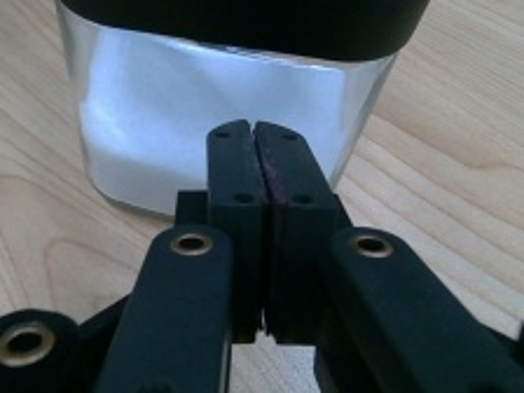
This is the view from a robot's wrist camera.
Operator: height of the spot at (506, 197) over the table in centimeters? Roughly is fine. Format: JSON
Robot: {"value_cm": 0}
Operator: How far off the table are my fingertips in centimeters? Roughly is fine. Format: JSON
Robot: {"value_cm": 4}
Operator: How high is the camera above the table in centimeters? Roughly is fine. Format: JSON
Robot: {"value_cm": 13}
